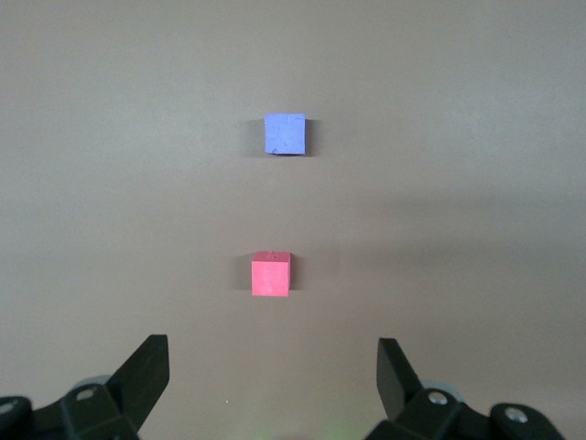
**Does the pinkish-red cube at (271,266) have a width below 4 inches? Write 1 for yes and 0 for no.**
1

**Is the purple-blue cube at (284,127) narrow enough to fit in the gripper, which opens to 1 inch? Write 1 for yes and 0 for no.**
0

**Compared with the pinkish-red cube at (271,266), is the purple-blue cube at (284,127) down or up in the picture?**
Up

